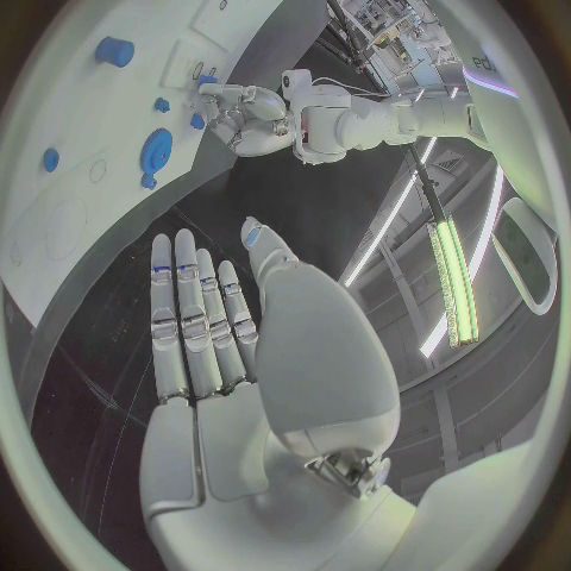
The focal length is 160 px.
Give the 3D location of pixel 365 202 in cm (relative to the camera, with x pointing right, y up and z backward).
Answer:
(74.2, 56.9, -120.9)

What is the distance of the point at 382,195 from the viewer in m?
1.197

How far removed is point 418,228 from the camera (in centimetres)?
226.2

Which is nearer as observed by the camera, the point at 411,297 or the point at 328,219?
the point at 328,219

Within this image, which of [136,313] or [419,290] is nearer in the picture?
[136,313]

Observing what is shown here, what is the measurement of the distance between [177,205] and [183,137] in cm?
54.9

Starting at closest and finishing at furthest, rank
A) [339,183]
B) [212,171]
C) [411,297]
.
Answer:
[212,171] → [339,183] → [411,297]

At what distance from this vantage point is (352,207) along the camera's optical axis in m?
1.205

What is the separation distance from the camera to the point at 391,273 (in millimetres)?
2210

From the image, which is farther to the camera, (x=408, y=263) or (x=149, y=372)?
(x=408, y=263)

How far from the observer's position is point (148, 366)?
54.1cm

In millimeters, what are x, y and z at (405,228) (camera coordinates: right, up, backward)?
(2379, 851, -2447)

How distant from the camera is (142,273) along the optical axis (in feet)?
2.069

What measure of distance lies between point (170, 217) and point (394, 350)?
312.8cm

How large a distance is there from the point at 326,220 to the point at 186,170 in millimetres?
1086

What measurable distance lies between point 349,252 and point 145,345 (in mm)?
1535

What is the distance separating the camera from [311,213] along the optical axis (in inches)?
45.64

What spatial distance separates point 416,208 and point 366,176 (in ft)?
7.208

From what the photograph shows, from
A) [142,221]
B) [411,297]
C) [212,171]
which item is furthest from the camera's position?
[411,297]

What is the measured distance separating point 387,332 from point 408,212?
1.831 m

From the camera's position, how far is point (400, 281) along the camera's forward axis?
2.057m

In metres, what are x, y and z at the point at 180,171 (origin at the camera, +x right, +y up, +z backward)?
(-0.230, 0.209, -0.293)

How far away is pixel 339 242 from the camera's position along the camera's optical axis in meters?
1.298
